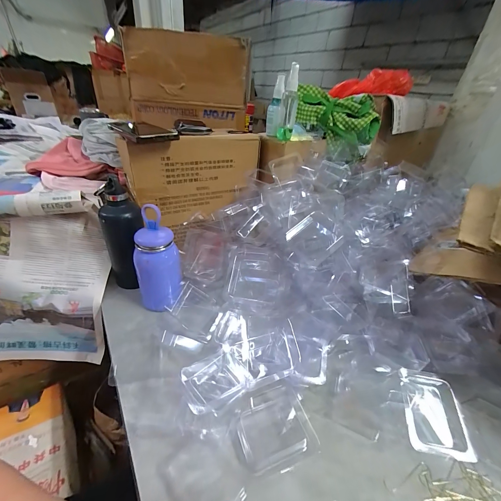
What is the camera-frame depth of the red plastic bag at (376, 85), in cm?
62.4
